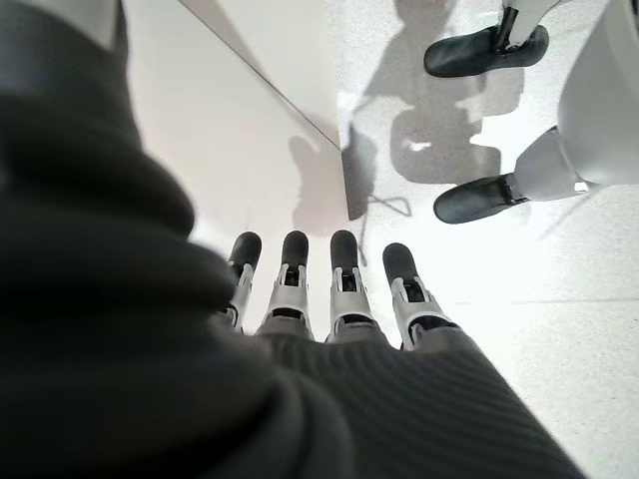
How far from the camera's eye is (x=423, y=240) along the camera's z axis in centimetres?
50.7

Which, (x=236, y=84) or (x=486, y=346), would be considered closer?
(x=236, y=84)

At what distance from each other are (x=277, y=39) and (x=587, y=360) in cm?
60.8

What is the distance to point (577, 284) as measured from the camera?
431 mm

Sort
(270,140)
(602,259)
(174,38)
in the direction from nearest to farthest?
(174,38)
(270,140)
(602,259)

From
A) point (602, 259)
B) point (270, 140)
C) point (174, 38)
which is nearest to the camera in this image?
point (174, 38)

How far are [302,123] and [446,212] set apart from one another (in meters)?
0.278

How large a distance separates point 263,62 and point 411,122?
334 mm

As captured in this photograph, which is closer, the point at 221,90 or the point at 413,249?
the point at 221,90

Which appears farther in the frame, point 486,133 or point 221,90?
point 486,133

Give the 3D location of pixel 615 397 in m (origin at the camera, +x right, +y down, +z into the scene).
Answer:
(0.475, 0.230, 0.416)

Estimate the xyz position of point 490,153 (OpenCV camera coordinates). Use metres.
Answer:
(0.312, -0.140, 0.466)

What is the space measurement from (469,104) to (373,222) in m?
0.239

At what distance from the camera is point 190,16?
0.181 meters

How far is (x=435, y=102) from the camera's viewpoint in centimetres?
49.3

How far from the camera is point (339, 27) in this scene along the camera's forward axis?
1.781 ft

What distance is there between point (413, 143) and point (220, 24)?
394 mm

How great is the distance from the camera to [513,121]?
0.454 meters

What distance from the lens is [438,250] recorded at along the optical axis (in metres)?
0.500

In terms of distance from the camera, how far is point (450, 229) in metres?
0.492

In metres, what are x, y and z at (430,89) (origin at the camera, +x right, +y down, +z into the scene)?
(0.231, -0.255, 0.495)

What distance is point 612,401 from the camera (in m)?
0.418

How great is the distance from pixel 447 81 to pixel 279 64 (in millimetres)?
339
